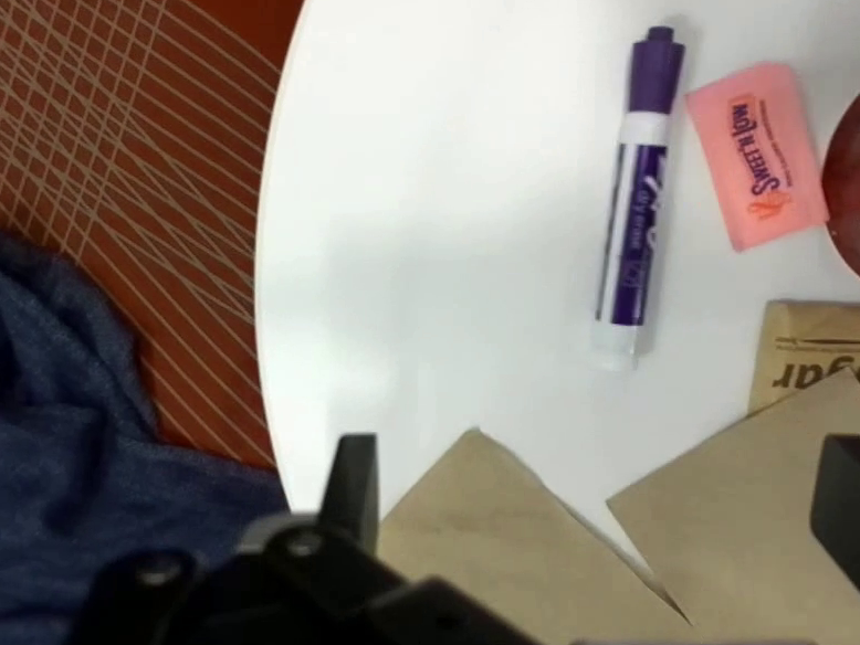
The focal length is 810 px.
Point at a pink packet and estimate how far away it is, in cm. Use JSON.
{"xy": [759, 155], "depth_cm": 29.7}
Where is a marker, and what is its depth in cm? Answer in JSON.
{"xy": [638, 200], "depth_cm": 30.1}
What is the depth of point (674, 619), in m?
0.352
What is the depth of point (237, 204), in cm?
58.0
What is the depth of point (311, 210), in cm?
31.8
